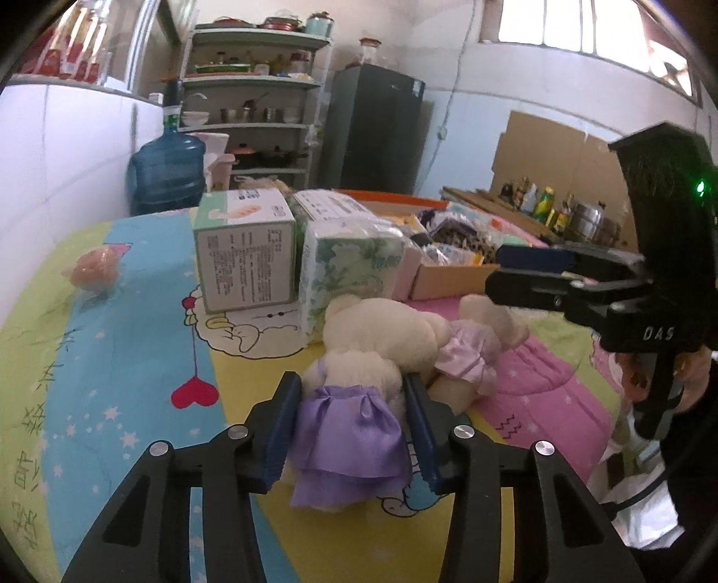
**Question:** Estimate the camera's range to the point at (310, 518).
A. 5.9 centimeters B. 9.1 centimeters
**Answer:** B

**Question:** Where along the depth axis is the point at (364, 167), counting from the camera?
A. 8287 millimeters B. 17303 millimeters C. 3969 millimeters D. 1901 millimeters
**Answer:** D

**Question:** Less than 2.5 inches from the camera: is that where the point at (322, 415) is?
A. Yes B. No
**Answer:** B

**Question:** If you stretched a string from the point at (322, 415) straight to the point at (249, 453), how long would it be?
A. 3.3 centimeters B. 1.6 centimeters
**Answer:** A

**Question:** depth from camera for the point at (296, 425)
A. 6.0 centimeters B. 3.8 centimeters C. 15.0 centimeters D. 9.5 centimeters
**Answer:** D

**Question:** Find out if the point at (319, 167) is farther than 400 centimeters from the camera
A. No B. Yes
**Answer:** A

